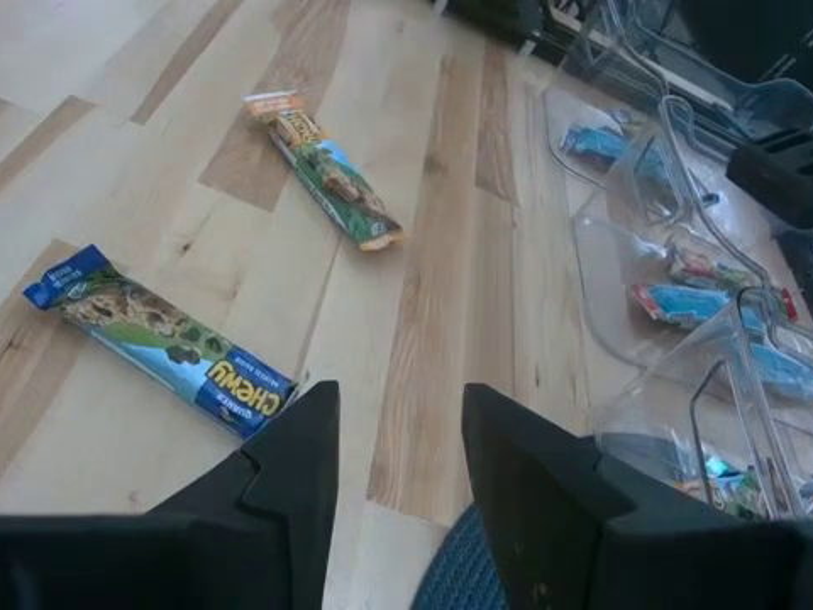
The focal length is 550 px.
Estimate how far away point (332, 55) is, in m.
0.457
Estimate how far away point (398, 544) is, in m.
0.240
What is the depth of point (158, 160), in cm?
31.8
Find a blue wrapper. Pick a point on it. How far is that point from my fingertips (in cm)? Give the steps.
Where the fingertips would meet: at (403, 404), depth ≈ 10.9 cm
Blue wrapper: at (210, 371), depth ≈ 23.8 cm
Ahead = object depth − fingertip depth = 23.8 − 10.9 = 12.9 cm
Right of the fingertips ≈ -7.1 cm
Down from the fingertips ≈ 0.8 cm
Total distance = √(ahead² + right² + down²) = √(12.9² + (-7.1)² + 0.8²) = 14.7 cm
